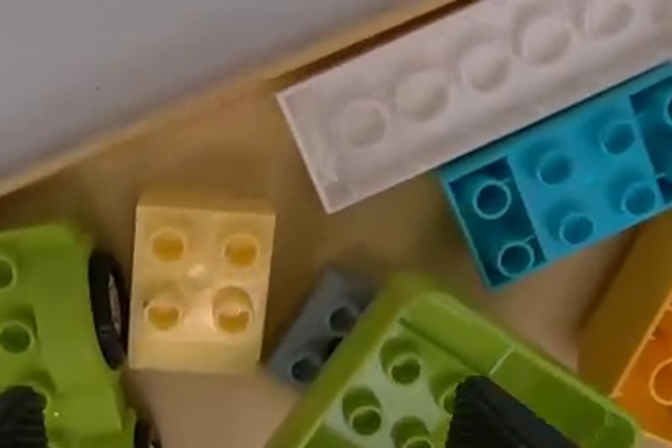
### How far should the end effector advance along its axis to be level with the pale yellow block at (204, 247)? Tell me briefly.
Around 2.6in forward.

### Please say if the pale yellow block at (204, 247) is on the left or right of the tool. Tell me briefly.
Looks like left.

